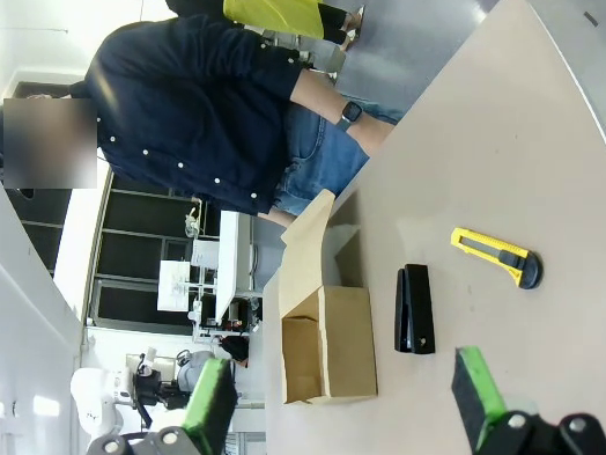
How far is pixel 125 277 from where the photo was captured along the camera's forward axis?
6169 mm

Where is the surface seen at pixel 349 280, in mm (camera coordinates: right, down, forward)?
(88, 100, 778)

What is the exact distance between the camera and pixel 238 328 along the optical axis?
4.777 meters

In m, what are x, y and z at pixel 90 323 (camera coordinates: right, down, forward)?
(-3.238, 1.422, 5.671)

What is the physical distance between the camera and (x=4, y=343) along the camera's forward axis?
2.768 meters

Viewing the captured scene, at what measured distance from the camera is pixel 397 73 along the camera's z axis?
239.1cm

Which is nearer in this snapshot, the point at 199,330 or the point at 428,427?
the point at 428,427

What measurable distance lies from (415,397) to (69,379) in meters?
5.670

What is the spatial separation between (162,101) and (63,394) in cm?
512.7

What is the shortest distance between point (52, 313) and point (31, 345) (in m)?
0.748

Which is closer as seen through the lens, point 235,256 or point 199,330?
point 235,256

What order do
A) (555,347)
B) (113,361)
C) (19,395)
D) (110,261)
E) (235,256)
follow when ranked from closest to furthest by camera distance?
(555,347), (235,256), (19,395), (113,361), (110,261)

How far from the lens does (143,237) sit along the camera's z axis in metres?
6.479

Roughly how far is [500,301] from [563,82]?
0.242 meters

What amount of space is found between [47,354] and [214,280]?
2.249m

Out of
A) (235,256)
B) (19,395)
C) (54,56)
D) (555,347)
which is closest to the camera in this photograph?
(555,347)

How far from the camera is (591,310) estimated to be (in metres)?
0.298

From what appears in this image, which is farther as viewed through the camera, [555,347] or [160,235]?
[160,235]

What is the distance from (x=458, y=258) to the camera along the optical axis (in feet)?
1.604

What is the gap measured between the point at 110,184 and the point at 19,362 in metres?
4.052

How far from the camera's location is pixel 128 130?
0.831 meters

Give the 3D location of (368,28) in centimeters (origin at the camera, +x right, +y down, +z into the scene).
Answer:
(47.5, -150.0, 287.4)

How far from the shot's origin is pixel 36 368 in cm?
350.8
